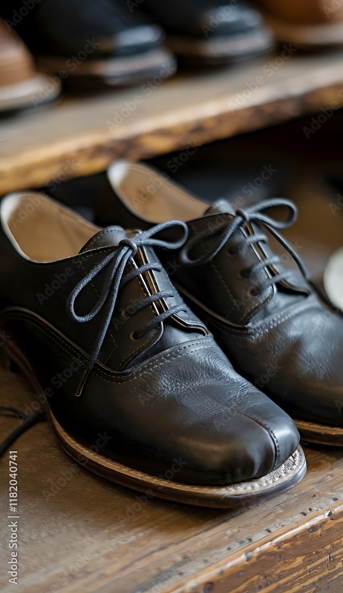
Input: Which has the larger depth value, point (195, 0) or the shoe tongue at (105, 238)?
Output: point (195, 0)
Input: Which has the larger depth value, point (169, 34) or point (3, 277)?
Output: point (169, 34)
Input: the camera and point (42, 213) less than 14 inches apart? Reply YES or NO.
Output: NO
